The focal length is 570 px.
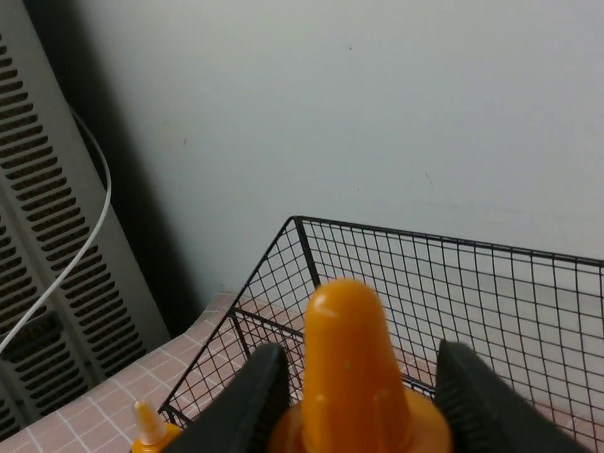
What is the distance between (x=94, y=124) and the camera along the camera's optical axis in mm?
1097

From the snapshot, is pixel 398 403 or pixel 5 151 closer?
pixel 398 403

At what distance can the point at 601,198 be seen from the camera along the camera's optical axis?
411 mm

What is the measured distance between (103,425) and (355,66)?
1.827ft

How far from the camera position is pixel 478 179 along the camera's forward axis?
0.488 m

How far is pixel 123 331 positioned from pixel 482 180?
814mm

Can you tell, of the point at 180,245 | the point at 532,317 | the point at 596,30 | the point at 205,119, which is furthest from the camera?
the point at 180,245

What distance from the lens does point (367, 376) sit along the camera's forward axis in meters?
0.086

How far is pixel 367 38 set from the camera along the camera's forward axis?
0.513 m

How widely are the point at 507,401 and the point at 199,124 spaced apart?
761 mm

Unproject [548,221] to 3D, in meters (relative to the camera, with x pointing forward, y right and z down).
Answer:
(0.453, 0.200, -0.004)

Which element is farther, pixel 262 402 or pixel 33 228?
pixel 33 228

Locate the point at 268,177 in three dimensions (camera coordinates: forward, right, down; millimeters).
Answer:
(737, -42, -63)

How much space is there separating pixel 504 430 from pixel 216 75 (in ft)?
2.266

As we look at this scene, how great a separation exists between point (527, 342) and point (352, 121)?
273mm

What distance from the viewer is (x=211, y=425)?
8.5cm

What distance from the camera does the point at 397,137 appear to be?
538 millimetres

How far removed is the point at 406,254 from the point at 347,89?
178 millimetres

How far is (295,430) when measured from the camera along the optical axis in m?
0.096

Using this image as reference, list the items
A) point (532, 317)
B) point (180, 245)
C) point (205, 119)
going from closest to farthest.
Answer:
1. point (532, 317)
2. point (205, 119)
3. point (180, 245)

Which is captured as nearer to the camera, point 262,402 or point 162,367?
point 262,402

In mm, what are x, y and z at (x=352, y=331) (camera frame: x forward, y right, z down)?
(87, 8, 16)

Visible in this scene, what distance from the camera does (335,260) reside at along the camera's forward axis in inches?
27.62
